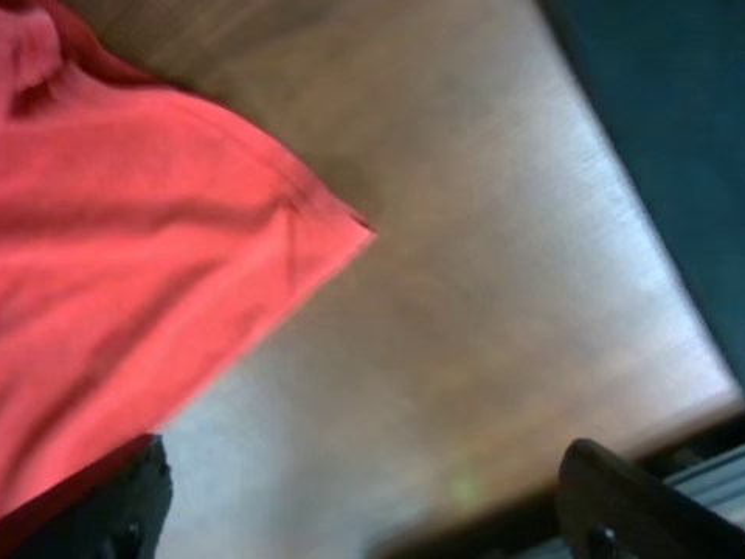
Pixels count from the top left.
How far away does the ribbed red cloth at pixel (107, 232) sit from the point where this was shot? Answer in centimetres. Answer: approx. 22 cm
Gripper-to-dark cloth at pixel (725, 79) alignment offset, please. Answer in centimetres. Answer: right 13 cm, up 6 cm
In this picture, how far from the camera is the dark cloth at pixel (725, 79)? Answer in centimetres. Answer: approx. 18 cm
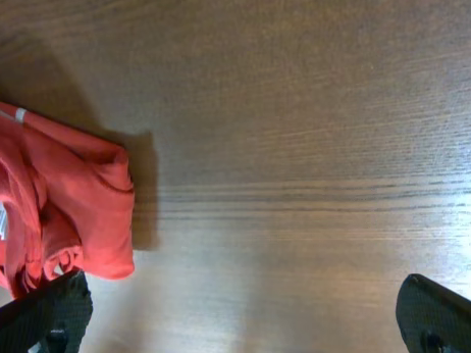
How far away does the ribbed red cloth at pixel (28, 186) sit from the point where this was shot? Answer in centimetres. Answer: approx. 26 cm
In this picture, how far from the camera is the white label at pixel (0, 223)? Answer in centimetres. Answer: approx. 29 cm
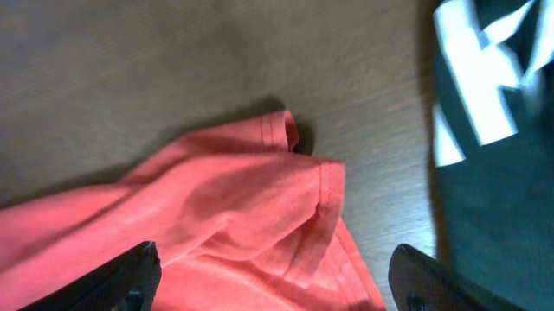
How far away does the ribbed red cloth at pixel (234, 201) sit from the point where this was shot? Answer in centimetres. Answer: approx. 18 cm
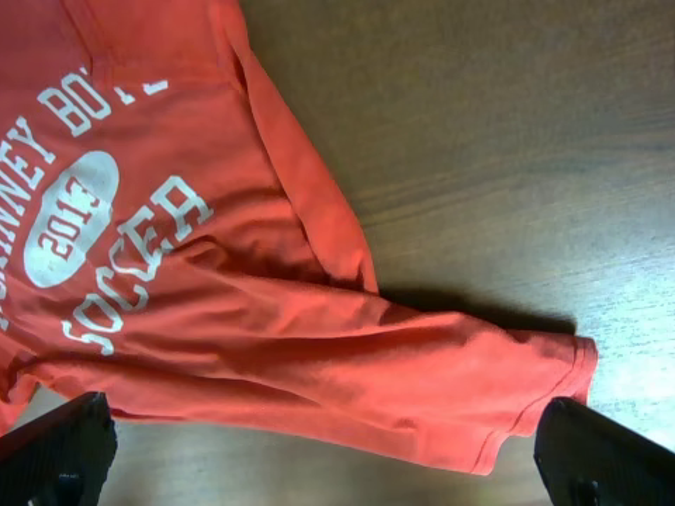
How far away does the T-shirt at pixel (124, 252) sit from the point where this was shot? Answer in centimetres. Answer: approx. 38 cm
